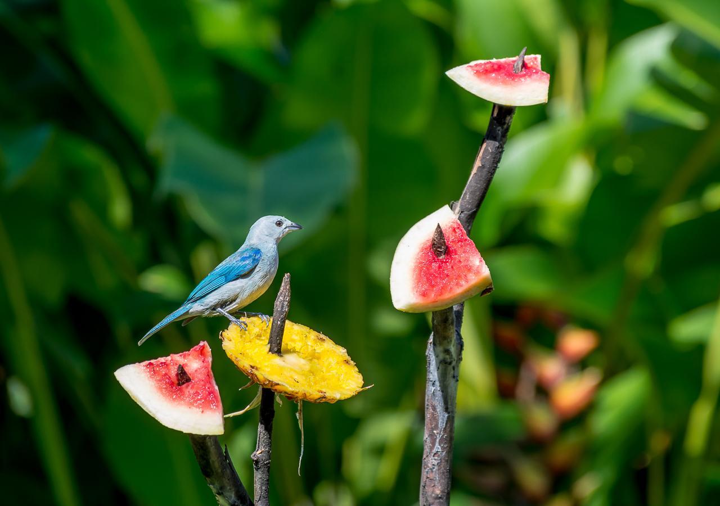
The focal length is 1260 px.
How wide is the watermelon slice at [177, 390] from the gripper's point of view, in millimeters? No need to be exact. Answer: 83 millimeters
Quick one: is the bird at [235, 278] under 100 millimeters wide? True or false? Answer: True
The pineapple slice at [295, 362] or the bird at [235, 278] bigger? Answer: The bird
